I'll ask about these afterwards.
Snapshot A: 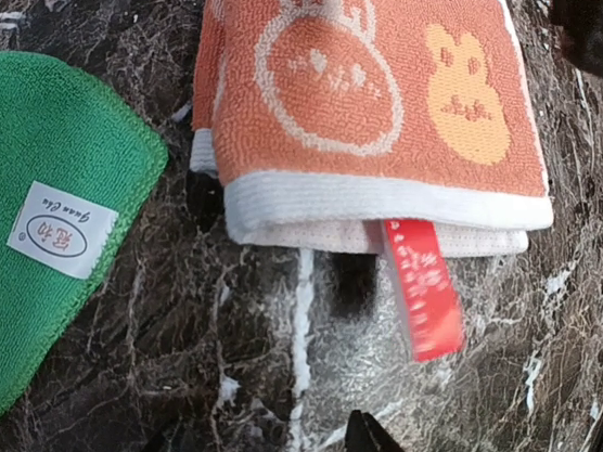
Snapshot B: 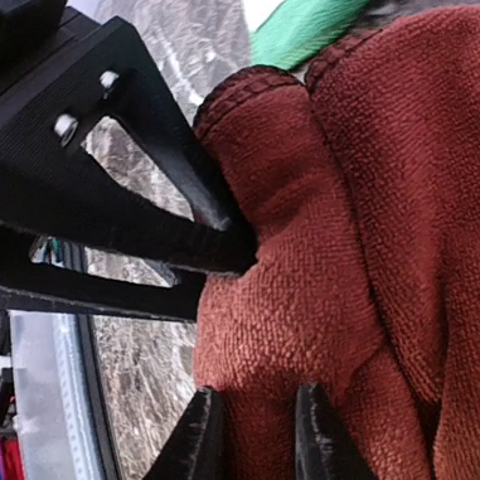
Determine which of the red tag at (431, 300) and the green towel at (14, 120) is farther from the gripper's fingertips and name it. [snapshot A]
green towel
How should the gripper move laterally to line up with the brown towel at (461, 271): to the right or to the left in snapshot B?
right
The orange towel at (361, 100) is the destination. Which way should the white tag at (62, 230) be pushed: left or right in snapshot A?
right
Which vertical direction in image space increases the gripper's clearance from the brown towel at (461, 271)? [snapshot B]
down
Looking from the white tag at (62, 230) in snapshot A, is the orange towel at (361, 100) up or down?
up
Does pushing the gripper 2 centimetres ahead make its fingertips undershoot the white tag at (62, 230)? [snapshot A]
Yes.
